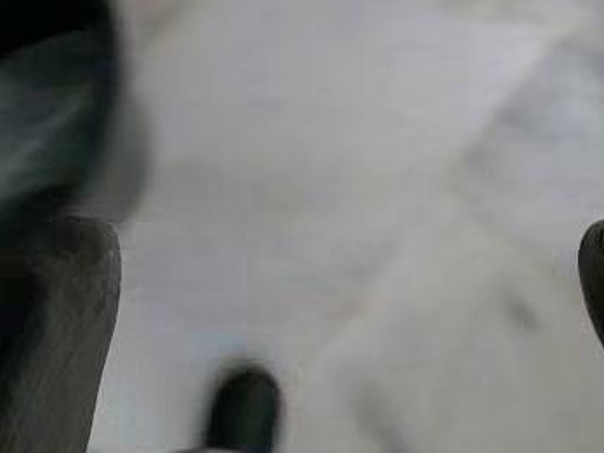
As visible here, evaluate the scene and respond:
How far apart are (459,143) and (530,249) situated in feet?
0.396

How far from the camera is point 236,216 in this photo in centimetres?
68.1

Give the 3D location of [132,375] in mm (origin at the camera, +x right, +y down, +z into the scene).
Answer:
(-163, 142, 671)

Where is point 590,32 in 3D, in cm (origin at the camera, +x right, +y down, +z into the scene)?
(27.9, -19.0, 69.8)

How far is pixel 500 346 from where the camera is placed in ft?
2.256

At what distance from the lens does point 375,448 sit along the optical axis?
0.680m

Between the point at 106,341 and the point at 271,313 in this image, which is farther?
the point at 271,313

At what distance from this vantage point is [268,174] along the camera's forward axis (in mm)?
684

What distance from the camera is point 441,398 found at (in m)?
0.684

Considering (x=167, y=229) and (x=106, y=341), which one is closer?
(x=106, y=341)

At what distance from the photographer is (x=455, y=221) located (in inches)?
27.15

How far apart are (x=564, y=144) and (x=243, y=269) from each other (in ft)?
1.088

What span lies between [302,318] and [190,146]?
19.9 cm

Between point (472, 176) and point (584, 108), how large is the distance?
126mm

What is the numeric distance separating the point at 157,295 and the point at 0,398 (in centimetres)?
62.7

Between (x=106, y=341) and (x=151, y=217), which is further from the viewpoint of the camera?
(x=151, y=217)

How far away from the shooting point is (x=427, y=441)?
2.239 feet

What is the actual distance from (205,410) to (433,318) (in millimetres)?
232

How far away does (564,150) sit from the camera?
69.6cm

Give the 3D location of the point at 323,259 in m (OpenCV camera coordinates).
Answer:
(0.019, 0.031, 0.683)

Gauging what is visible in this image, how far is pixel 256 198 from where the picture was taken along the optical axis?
0.683m
